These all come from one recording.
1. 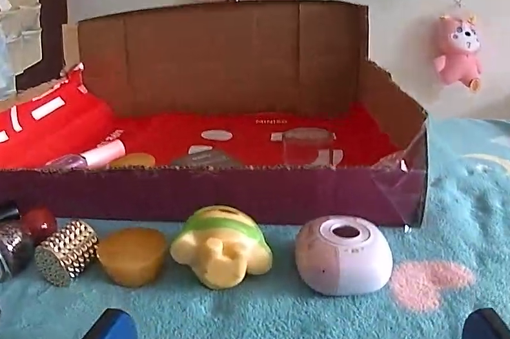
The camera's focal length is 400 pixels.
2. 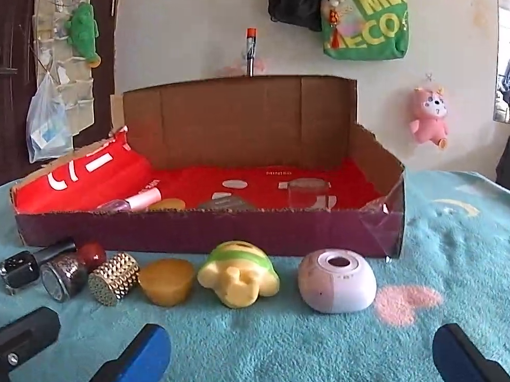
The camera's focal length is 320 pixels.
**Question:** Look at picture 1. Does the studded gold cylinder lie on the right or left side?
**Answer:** left

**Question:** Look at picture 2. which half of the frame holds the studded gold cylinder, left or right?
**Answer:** left

